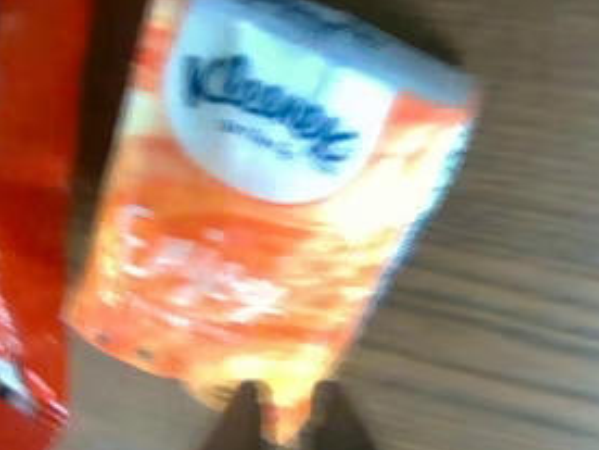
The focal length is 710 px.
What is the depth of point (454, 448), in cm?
15.7
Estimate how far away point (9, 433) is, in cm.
14.8
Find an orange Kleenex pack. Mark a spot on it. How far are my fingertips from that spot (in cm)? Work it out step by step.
Where the fingertips would meet: pixel (285, 417), depth ≈ 9.5 cm
Orange Kleenex pack: pixel (289, 142), depth ≈ 10.9 cm
Forward = object depth − fingertip depth = 10.9 − 9.5 = 1.4 cm
Right of the fingertips ≈ 0.1 cm
Down from the fingertips ≈ -3.7 cm
Distance = √(forward² + right² + down²) = √(1.4² + 0.1² + (-3.7)²) = 4.0 cm
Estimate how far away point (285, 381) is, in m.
0.129
